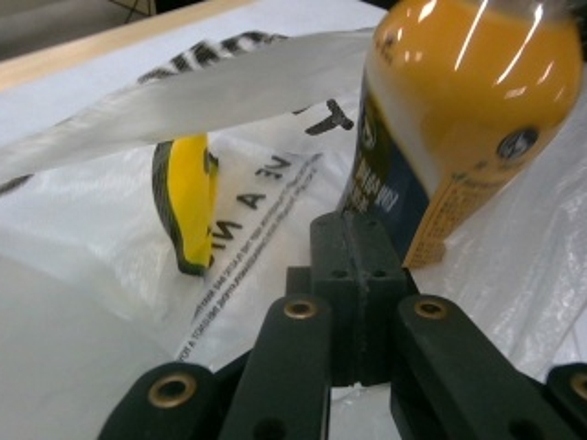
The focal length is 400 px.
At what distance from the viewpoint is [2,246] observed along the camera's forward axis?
197 mm

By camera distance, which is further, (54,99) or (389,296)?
(54,99)

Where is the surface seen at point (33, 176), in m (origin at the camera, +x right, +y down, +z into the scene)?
(-0.144, -0.024, 0.225)

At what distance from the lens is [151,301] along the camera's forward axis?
183 millimetres

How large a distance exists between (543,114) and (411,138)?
33 millimetres

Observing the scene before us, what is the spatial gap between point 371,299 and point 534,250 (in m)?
0.202

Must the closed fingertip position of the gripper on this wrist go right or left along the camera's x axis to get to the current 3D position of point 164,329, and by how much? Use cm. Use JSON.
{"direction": "left", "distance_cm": 6.9}

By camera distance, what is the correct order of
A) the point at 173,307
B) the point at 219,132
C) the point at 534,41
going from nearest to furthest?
the point at 534,41 → the point at 173,307 → the point at 219,132

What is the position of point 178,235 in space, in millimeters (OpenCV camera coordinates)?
(-51, 7, 178)

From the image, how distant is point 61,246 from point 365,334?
6.92 inches

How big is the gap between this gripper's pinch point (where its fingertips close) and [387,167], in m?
0.031

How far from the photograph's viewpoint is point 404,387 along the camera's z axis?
7.0cm

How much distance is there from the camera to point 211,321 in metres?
0.181

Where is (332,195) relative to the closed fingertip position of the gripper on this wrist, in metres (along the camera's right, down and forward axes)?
(0.011, -0.023, 0.129)

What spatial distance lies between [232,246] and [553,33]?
0.526 feet

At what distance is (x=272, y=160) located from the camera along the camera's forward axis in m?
0.257

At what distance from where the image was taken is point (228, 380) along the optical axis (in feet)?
0.212

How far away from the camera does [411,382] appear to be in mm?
68

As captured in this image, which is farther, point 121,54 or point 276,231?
point 121,54

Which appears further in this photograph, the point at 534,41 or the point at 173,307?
the point at 173,307

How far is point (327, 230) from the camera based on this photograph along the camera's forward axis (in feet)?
0.353

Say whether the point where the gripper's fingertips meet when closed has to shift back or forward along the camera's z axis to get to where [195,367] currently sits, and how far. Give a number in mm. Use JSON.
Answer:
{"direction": "back", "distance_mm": 52}

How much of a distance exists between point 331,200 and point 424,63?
0.477 feet

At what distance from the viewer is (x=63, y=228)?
20.6 cm

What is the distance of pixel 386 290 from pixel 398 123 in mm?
52

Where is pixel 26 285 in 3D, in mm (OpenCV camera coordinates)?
(-122, 30, 185)

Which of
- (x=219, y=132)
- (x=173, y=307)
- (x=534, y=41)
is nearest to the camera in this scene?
(x=534, y=41)
